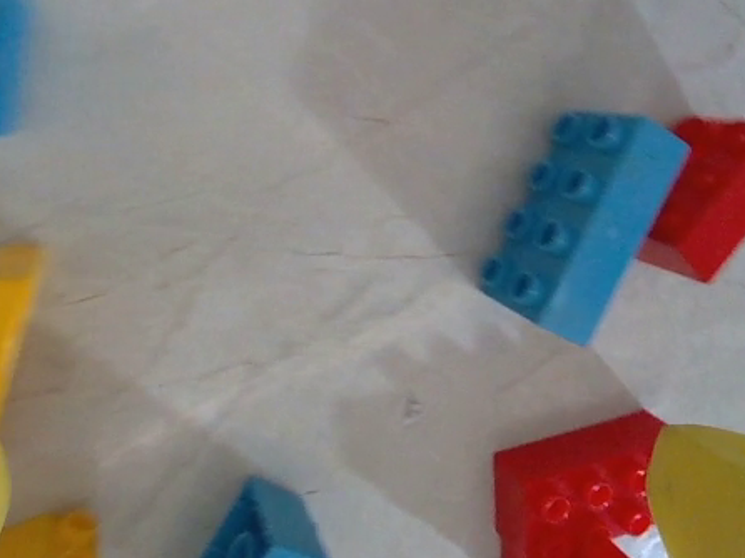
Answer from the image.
If the red brick at (570, 513) were pushed directly away from the blue brick at (253, 552), would it move to the left or right in the image?
[A] right
[B] left
A

On the horizontal interval spanning the centers of the blue brick at (253, 552) and the red brick at (570, 513), which end, right or left, is the blue brick at (253, 552) at?
[A] left
[B] right
A

